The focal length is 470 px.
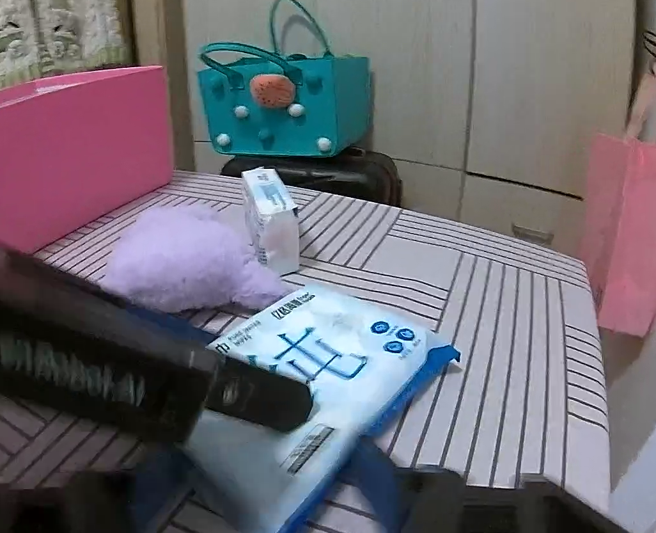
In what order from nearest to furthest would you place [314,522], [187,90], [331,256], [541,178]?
[314,522] < [331,256] < [541,178] < [187,90]

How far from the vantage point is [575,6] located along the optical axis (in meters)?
0.78

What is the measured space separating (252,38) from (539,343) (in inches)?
40.61

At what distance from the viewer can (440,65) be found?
0.94m

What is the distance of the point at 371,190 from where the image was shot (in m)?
0.90

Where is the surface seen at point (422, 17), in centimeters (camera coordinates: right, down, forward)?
(21.1, -52.9, 90.2)

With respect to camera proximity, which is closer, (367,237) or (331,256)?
(331,256)

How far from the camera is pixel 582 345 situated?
0.22 meters

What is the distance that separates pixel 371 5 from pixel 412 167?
37.6cm

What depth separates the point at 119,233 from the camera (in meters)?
0.30

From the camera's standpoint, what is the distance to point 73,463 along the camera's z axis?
0.13m

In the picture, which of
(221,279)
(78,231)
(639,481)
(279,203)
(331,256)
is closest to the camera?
(221,279)

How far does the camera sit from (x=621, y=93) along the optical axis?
82.2cm

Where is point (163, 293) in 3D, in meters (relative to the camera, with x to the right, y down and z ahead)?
(-0.075, 0.011, 0.211)

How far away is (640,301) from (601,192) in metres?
0.23

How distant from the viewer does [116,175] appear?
0.34 meters

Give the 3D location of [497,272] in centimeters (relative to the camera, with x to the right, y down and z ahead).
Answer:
(10.3, 0.1, 27.7)

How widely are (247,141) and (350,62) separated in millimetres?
264

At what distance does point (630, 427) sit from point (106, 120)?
0.66 m

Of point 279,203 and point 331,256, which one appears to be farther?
point 331,256

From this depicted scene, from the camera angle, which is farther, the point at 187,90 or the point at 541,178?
the point at 187,90

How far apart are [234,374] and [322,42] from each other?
1011 mm
